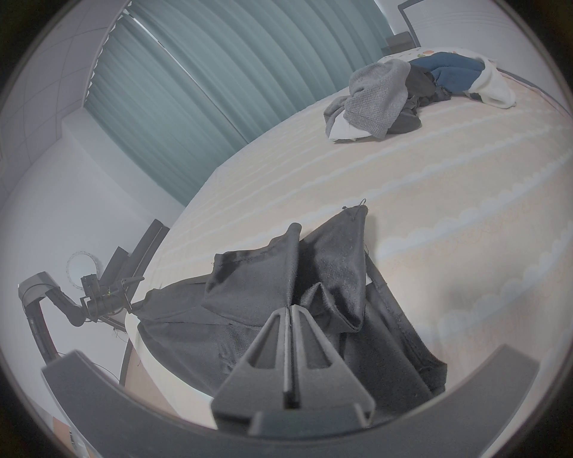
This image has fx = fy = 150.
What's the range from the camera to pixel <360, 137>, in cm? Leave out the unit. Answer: 26.1
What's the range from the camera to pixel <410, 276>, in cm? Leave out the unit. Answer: 10.0
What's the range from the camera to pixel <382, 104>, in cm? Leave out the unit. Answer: 17.8
